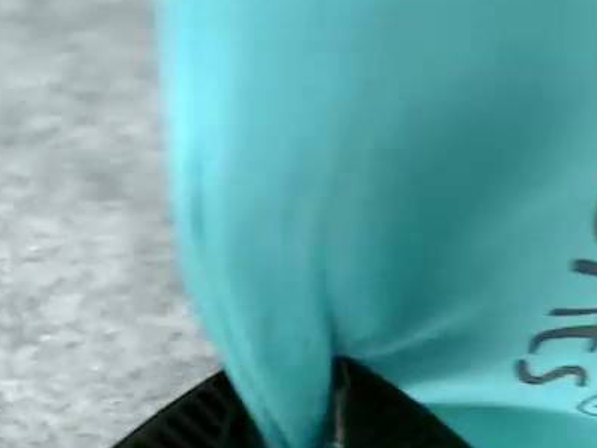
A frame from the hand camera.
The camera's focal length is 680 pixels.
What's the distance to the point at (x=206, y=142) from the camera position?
I'd say 9.5 cm.
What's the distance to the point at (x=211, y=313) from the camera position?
I'd say 11.3 cm.
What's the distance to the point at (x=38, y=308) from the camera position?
I'd say 11.6 cm.
